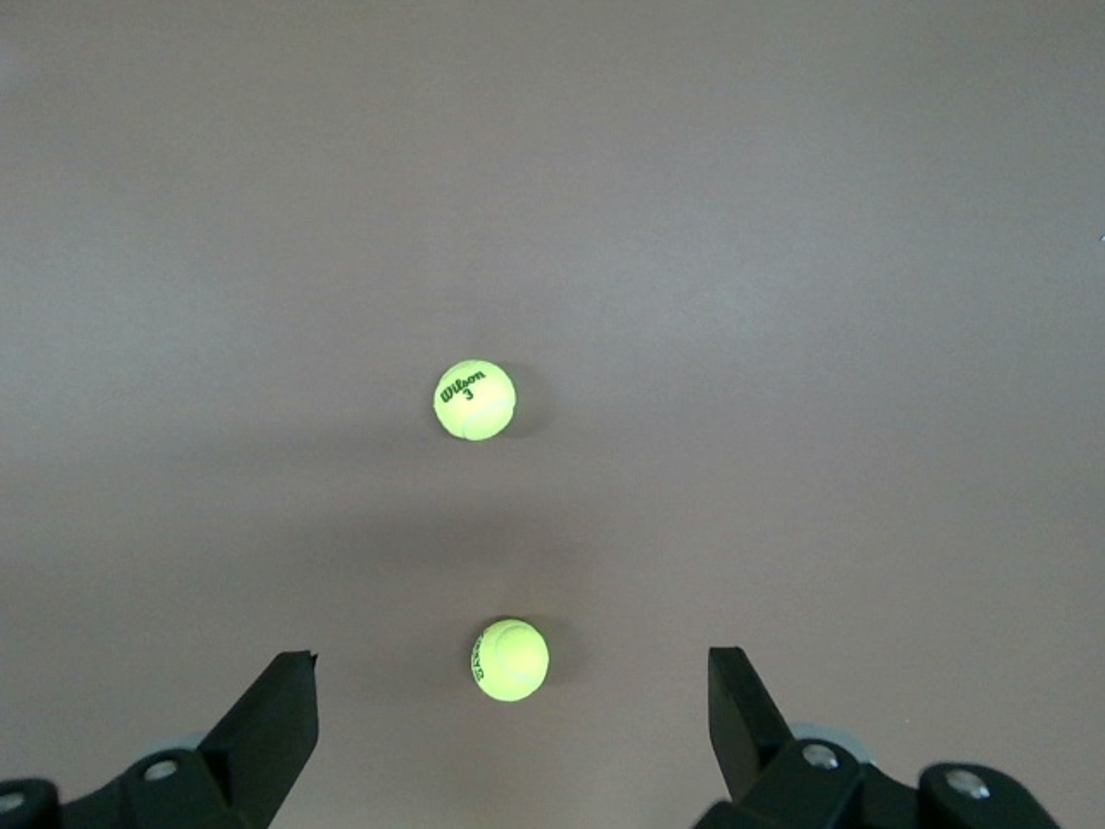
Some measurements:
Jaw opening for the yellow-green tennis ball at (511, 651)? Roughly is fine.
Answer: roughly 6 cm
